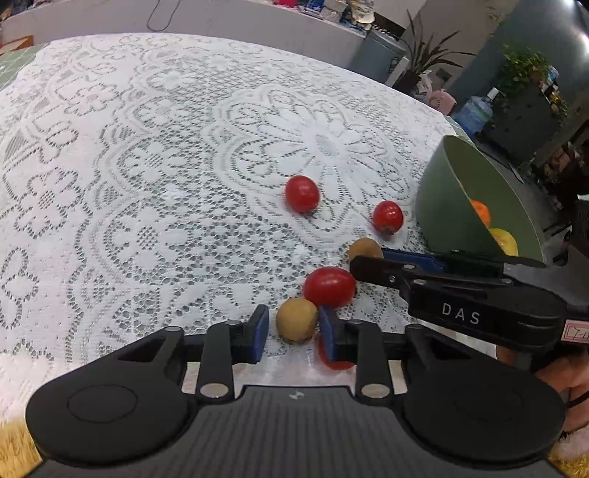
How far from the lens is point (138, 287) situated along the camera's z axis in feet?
0.484

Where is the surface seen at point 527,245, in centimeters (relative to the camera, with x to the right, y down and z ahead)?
(30.1, -0.1, 26.3)

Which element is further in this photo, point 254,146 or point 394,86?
point 394,86

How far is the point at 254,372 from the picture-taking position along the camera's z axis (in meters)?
0.151

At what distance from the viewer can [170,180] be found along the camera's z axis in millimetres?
193

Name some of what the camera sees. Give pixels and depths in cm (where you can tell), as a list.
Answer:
- cherry tomato (329, 287): 17.0 cm
- lace tablecloth (147, 165)
- yellow-brown round fruit (296, 319): 15.5 cm

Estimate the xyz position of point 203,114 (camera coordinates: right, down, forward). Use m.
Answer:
(-0.093, -0.133, 0.245)

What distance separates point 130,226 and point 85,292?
2.18 inches

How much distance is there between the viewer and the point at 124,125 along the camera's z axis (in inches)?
7.90

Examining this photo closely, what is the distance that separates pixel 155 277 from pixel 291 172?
0.496 feet

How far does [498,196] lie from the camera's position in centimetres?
30.5

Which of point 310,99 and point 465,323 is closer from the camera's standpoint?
point 465,323

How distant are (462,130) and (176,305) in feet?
2.583

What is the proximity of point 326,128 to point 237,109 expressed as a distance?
0.358 ft

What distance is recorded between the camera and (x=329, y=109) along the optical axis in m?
0.339

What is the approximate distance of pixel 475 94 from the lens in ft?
6.459

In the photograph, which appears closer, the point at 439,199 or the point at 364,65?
the point at 439,199

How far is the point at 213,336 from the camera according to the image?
0.306ft
